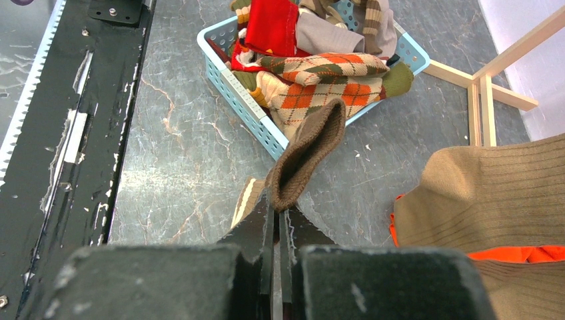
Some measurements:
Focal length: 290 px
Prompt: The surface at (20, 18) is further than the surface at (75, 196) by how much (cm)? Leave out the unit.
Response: 7

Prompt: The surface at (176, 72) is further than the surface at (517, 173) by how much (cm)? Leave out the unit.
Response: 23

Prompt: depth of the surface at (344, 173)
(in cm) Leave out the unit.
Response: 43

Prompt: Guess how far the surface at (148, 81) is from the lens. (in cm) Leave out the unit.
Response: 42

